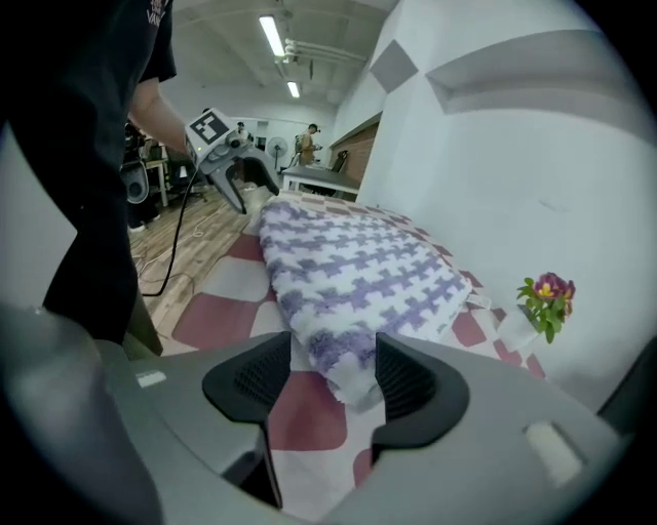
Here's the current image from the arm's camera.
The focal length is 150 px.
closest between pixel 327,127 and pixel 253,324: Pixel 253,324.
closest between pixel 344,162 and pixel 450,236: Pixel 450,236.
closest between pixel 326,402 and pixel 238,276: Pixel 326,402.
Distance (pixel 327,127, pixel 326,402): 237.8 inches.
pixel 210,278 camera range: 6.6 inches.
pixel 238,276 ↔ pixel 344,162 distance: 113.2 inches.
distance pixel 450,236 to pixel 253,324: 25.9 inches.
